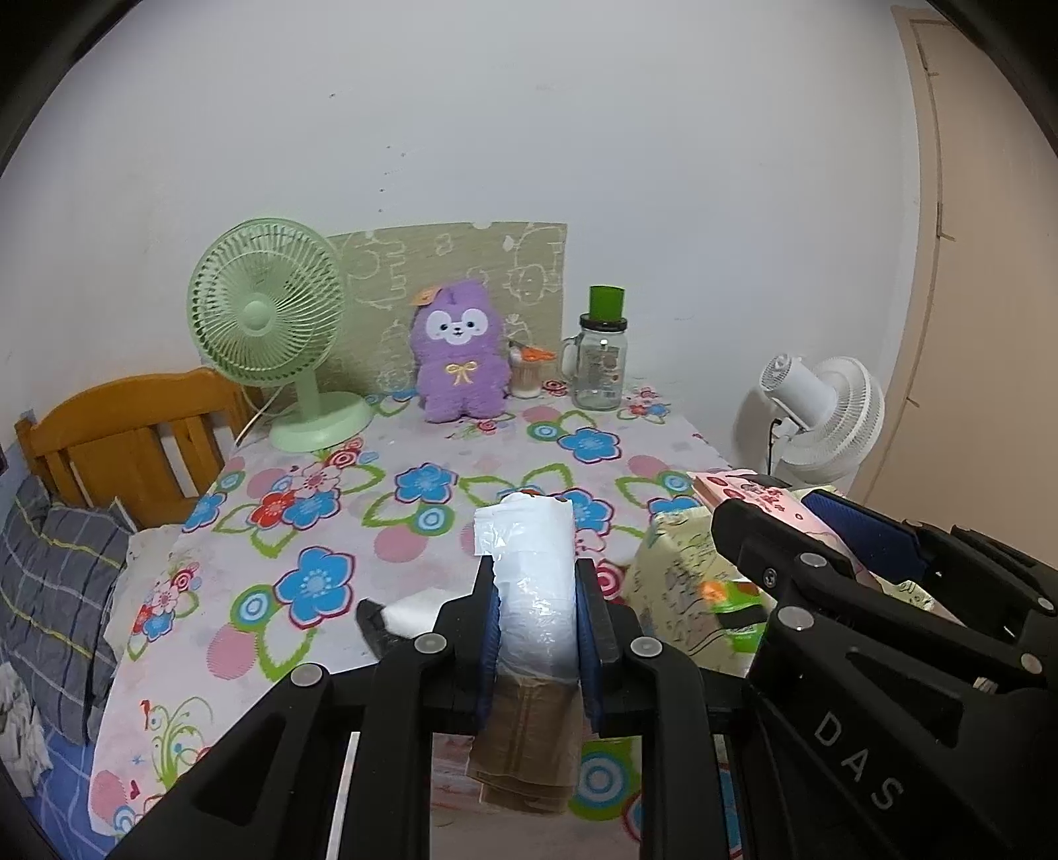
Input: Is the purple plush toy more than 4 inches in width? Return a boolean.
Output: True
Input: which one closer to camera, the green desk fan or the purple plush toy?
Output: green desk fan
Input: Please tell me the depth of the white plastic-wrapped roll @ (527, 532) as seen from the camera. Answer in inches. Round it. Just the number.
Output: 4
